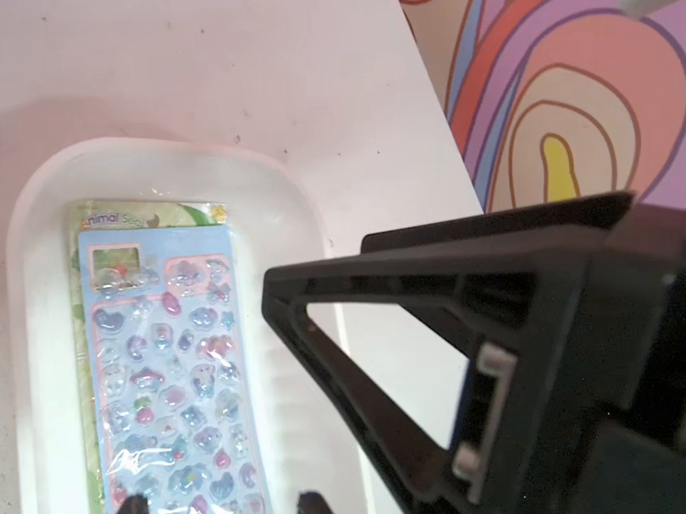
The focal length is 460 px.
Q1. How far apart are the spot at pixel (271, 131) and the spot at pixel (641, 139) in real space, point to point? Use cm. Just the number.
A1. 32.7

Q2. How far apart are the spot at pixel (394, 154) and the spot at pixel (204, 41) in real space, point to point? Use cm. Just the number.
A2. 19.0

Q3. How far apart are the spot at pixel (308, 497) and the spot at pixel (562, 260) in real space, point to point? Use cm. Just the number.
A3. 6.2

Q4. What's the z-distance of the spot at pixel (641, 139) from the camera? Use cm. Just the number.
A4. 47.6

Q5. Which has more distance from the camera: the spot at pixel (562, 260) or the spot at pixel (271, 131)?
A5. spot at pixel (271, 131)

Q6. Tell me: the spot at pixel (182, 97) or the spot at pixel (394, 154), which is nearer the camera?
A6. spot at pixel (182, 97)

Q7. Please report how much more distance separates the camera from the spot at pixel (204, 41) than from the spot at pixel (308, 497). Use cm. Just the number.
A7. 21.3

